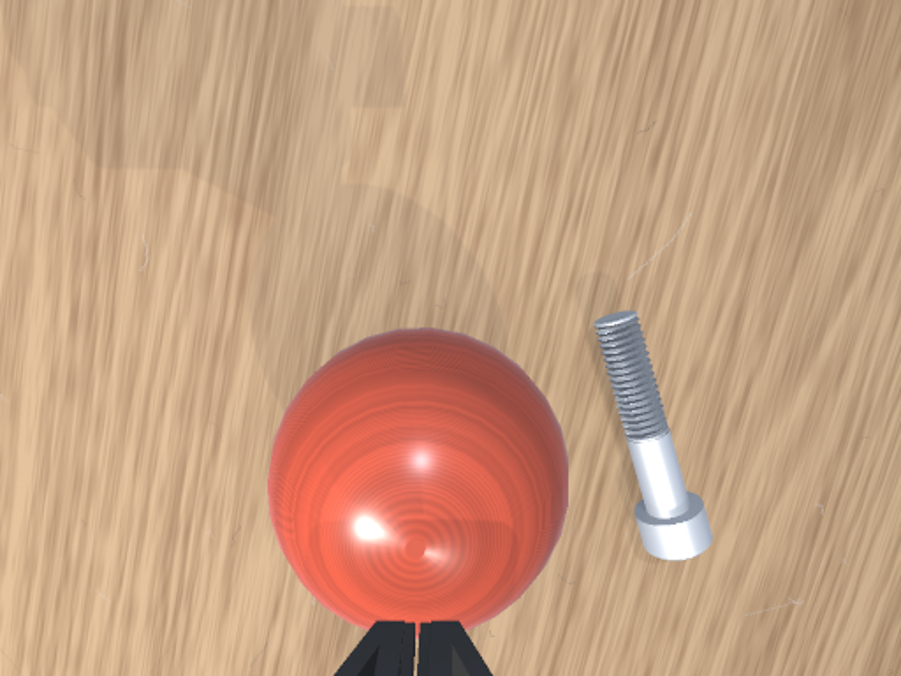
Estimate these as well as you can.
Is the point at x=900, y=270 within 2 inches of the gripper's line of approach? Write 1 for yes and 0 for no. 0
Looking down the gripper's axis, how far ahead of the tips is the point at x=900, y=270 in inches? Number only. 4
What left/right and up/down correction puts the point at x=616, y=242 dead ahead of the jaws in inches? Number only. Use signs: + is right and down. (2, -2)
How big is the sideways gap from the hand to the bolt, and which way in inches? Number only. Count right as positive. 2
